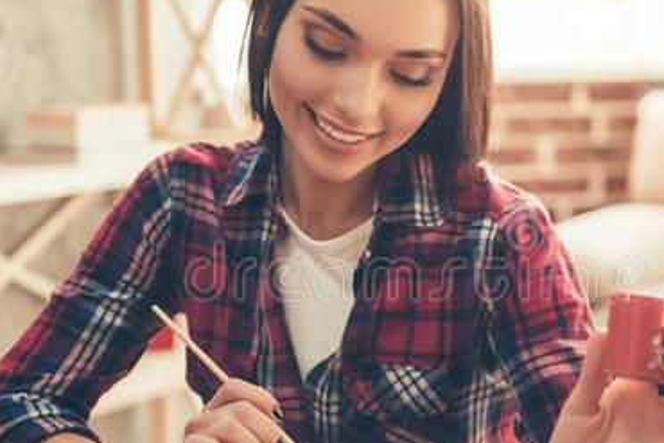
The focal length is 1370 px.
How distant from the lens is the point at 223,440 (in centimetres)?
106

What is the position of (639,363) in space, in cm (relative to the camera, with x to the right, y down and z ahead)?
(21, 10, 90)

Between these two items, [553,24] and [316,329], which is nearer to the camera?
[316,329]

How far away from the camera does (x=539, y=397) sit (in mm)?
1189

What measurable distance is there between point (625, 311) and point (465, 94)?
0.42 m

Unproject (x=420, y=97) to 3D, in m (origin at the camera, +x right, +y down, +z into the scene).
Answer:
(0.08, -0.11, 1.22)

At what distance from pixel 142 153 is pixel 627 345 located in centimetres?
178

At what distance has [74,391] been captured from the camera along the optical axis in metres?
1.32

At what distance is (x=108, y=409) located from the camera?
103 inches

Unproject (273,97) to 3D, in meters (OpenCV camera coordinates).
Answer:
(-0.05, -0.11, 1.28)

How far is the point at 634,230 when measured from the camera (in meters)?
3.31

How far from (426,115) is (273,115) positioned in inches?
8.9

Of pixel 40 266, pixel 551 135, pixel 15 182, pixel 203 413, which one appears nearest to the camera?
pixel 203 413

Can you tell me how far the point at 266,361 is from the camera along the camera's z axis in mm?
1329

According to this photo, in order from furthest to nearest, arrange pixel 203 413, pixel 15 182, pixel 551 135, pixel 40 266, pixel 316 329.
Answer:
pixel 551 135, pixel 40 266, pixel 15 182, pixel 316 329, pixel 203 413

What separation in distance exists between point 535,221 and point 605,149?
116 inches

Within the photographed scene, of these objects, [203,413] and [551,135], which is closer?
[203,413]

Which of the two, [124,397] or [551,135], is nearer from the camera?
[124,397]

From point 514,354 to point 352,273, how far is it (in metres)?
0.20

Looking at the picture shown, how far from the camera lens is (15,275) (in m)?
2.50

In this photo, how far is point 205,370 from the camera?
1369mm

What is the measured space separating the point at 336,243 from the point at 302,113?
0.16 m

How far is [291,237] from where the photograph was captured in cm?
137
